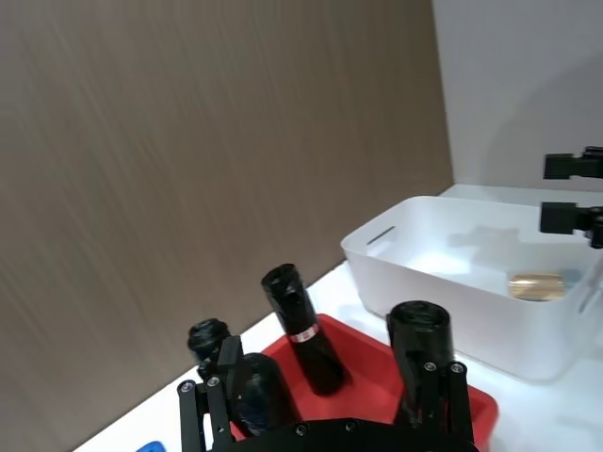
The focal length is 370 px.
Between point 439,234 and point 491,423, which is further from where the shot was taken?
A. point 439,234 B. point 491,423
A.
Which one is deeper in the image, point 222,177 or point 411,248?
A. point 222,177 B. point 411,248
B.
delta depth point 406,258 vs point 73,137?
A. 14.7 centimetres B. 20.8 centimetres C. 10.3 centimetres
B.
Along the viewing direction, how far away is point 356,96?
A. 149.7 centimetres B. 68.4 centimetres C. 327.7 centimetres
B.
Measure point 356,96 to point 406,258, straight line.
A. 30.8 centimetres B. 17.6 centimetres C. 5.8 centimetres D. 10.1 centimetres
A.
